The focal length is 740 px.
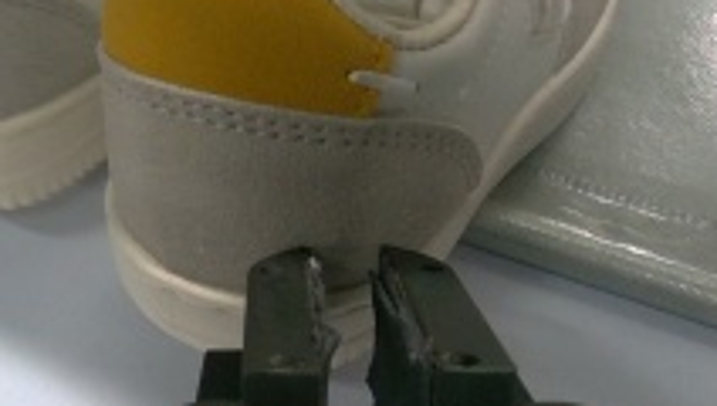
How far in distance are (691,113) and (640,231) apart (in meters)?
0.04

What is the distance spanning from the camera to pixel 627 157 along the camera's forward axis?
0.18m

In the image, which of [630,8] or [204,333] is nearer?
[204,333]

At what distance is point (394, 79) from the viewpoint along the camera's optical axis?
0.291 feet

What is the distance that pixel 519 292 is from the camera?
0.16 meters

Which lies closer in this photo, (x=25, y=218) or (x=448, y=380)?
(x=448, y=380)

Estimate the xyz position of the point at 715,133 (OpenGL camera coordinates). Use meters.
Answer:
(0.084, 0.016, -0.185)

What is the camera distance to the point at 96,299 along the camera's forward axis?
6.25 inches

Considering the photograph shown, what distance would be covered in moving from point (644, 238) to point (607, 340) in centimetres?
2.6

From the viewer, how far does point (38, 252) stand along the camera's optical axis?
0.547 feet

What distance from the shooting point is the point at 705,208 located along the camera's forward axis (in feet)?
0.56

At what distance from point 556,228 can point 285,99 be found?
9.2 cm

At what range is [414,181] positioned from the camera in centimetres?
10.0

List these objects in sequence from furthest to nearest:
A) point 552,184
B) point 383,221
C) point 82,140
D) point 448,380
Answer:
point 552,184 > point 82,140 > point 383,221 > point 448,380

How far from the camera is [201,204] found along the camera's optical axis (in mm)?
95

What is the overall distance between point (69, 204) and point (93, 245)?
0.048ft

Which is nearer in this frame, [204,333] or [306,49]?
[306,49]

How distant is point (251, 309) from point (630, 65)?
14.9 cm

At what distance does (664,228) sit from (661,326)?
0.02 meters

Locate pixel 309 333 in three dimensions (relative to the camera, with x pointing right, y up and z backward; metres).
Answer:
(-0.006, -0.014, -0.080)

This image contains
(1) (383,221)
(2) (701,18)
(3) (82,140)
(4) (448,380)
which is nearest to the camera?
(4) (448,380)

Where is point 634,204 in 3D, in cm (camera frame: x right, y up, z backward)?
(6.1, -0.1, -17.3)

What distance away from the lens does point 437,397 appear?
0.07m
